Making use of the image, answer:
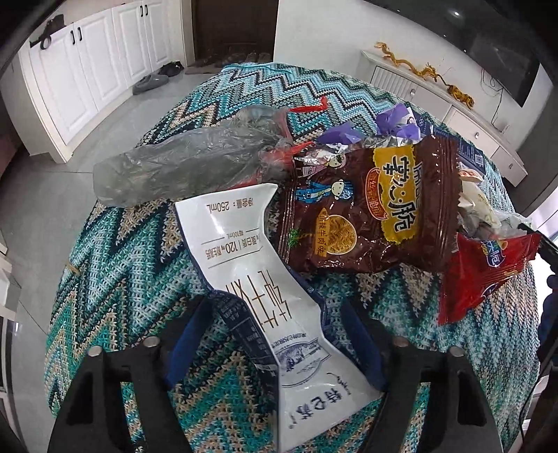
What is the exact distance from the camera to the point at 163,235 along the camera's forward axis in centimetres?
13.0

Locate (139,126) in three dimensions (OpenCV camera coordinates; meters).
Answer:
(-0.819, -0.701, 0.962)

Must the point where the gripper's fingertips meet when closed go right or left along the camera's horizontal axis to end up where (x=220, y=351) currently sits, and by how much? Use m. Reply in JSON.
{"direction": "left", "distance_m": 0.030}

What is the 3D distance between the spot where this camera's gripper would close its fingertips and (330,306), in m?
0.03

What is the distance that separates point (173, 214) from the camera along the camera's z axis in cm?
13.7

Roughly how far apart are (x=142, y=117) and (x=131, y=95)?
0.59 metres

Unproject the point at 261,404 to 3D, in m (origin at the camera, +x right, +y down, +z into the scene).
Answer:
(-0.008, 0.088, 0.092)

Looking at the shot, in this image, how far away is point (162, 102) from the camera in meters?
1.10

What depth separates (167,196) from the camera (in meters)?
0.14

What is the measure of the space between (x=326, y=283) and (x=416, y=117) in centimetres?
21.8

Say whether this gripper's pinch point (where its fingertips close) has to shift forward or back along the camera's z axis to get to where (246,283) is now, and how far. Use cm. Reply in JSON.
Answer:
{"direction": "back", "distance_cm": 3.8}

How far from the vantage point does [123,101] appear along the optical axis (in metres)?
1.13

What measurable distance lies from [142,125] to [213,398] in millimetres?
1399

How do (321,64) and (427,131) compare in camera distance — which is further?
(321,64)

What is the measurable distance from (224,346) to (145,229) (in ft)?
0.31

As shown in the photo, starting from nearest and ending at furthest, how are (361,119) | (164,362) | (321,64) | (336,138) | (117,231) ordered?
1. (164,362)
2. (117,231)
3. (336,138)
4. (361,119)
5. (321,64)

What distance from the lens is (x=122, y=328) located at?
0.330 feet

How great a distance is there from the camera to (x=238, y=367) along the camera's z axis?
10.1cm

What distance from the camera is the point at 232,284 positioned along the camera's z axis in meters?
0.09

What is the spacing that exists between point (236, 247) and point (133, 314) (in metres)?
0.08

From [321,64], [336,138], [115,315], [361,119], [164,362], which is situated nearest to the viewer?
[164,362]

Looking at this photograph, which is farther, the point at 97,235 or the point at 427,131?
the point at 427,131

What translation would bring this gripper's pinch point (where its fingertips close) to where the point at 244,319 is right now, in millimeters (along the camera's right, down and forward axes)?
(-13, -2, -43)

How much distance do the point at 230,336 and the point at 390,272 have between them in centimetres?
11.2

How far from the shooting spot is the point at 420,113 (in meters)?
0.27

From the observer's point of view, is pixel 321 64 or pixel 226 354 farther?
pixel 321 64

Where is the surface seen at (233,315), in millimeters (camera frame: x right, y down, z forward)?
(-19, 32, 90)
